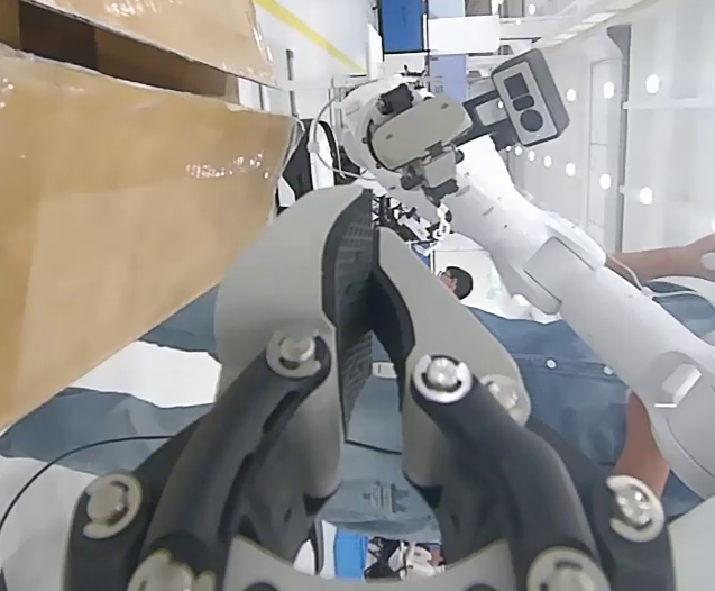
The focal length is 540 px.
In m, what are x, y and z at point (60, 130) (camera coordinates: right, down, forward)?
(-0.104, -0.057, 0.184)

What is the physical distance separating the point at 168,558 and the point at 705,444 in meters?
0.58

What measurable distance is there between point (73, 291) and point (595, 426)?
27.09 inches

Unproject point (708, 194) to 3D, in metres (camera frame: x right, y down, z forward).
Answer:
(4.710, -1.317, 6.794)

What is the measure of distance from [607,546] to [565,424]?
0.73 metres

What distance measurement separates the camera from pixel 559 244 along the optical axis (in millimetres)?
648

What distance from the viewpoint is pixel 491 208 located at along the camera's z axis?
593 mm

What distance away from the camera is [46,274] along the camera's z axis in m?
0.20

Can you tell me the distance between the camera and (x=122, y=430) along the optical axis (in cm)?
83.6

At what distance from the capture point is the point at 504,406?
0.08 m

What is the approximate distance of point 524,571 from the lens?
0.213 ft

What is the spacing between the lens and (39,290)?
19.5cm

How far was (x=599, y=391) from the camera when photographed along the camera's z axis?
0.74 metres

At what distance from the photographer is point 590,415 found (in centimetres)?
72.9

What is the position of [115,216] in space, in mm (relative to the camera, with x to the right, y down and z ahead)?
(-104, -34, 232)
